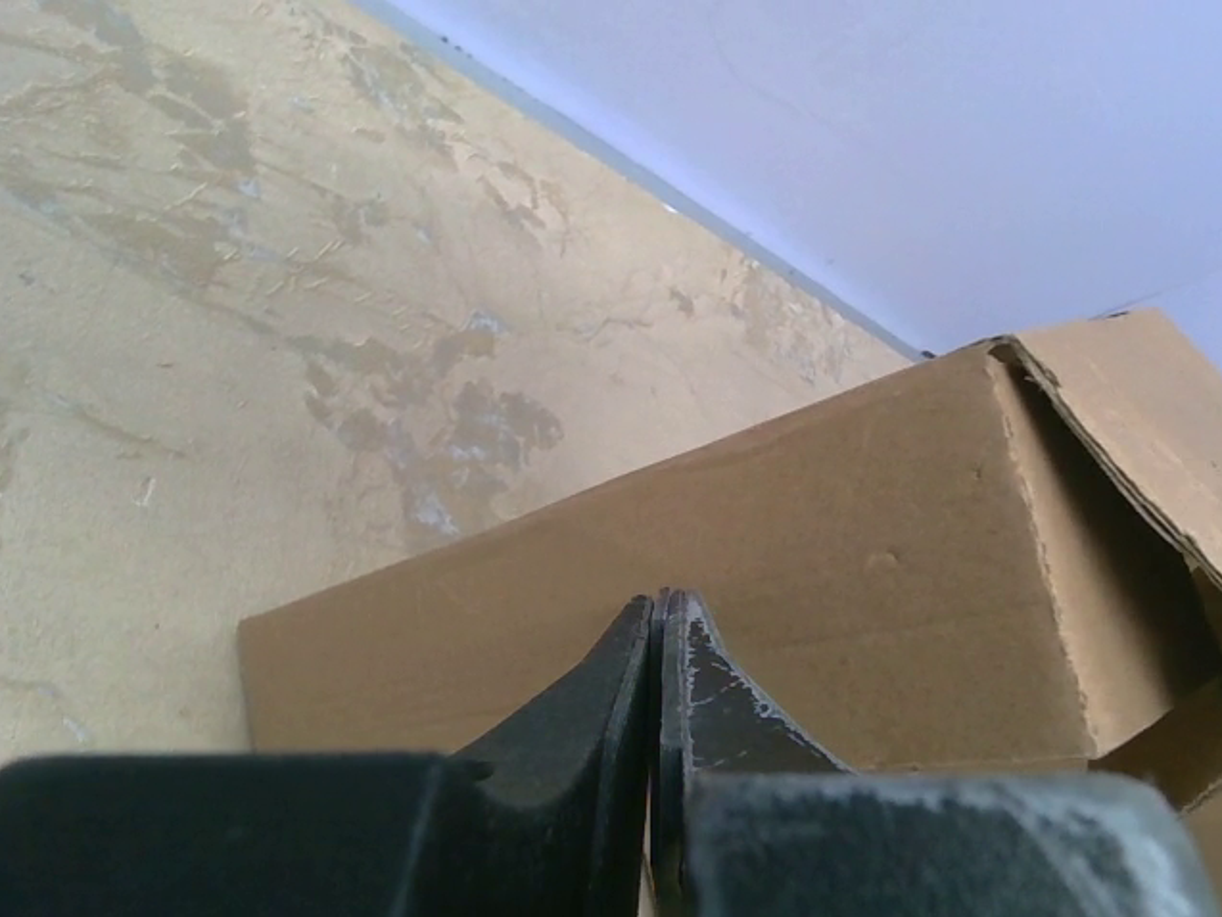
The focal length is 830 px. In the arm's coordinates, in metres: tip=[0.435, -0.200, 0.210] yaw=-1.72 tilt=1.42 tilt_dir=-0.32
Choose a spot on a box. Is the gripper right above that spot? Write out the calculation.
Box: at (988, 547)
Where the gripper would land: (229, 737)
Offset right in the image ~ 0.007 m
Offset up in the image ~ -0.003 m
Image right, in the arm's axes = (cos(yaw), sin(yaw)) = (cos(-1.72), sin(-1.72)) = (-0.149, -0.989)
Image up, in the arm's axes = (-sin(yaw), cos(yaw)) = (0.989, -0.149)
Move = offset right * image right + offset up * image up = 0.007 * (-0.149, -0.989) + (-0.003) * (0.989, -0.149) = (-0.004, -0.006) m
New position = tip + move = (0.435, -0.200) + (-0.004, -0.006) = (0.431, -0.206) m
Distance to move = sqrt((-0.004)**2 + (-0.006)**2) = 0.007 m
Lined up (within 0.02 m)? 0.007 < 0.02, so yes
